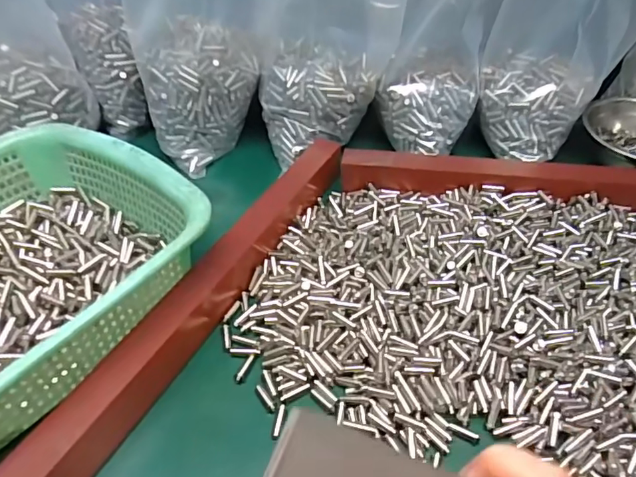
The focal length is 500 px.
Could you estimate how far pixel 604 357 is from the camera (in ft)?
1.072

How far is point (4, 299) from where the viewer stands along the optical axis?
1.263ft

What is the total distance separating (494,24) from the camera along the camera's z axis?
18.27 inches

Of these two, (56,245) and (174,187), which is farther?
(56,245)

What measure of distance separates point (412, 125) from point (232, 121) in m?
0.186

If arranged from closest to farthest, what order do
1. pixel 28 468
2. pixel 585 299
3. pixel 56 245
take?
pixel 28 468, pixel 585 299, pixel 56 245

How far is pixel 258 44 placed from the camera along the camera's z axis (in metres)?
0.534

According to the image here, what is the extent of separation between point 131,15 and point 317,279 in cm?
31.4

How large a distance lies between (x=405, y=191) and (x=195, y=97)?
22.2 centimetres

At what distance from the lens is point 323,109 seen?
49.6 centimetres

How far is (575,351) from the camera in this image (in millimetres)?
339

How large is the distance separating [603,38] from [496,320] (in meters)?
0.314

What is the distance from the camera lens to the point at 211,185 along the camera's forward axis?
0.553 m

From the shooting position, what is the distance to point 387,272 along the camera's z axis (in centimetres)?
39.4

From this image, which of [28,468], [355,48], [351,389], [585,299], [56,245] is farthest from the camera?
[355,48]

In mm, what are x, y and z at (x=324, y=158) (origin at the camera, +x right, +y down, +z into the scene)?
(8, -77, 484)

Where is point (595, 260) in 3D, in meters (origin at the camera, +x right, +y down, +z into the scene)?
(0.238, 0.019, 0.404)

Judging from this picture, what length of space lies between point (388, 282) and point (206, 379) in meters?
0.150

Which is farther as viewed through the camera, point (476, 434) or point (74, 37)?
point (74, 37)

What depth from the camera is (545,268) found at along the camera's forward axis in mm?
401

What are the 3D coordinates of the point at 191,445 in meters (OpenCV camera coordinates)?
(-0.078, 0.130, 0.328)

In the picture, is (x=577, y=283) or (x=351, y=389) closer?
(x=351, y=389)

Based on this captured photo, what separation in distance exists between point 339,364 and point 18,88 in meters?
0.378
